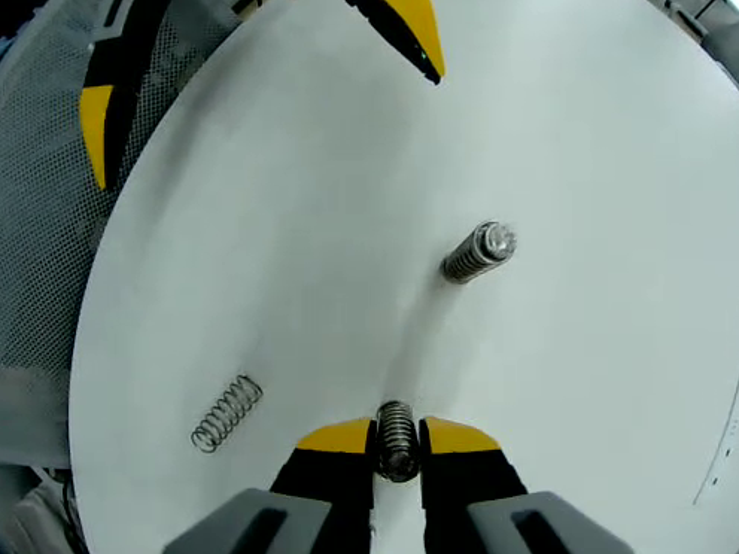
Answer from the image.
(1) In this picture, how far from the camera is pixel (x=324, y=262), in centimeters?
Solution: 15.8 cm.
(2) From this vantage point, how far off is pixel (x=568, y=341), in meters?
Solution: 0.148 m.
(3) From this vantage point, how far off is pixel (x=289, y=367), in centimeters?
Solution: 15.2 cm.
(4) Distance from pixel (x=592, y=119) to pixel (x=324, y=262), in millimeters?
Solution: 214 mm.
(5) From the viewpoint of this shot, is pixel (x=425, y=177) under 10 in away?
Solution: Yes.
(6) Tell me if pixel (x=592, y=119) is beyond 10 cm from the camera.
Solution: Yes.
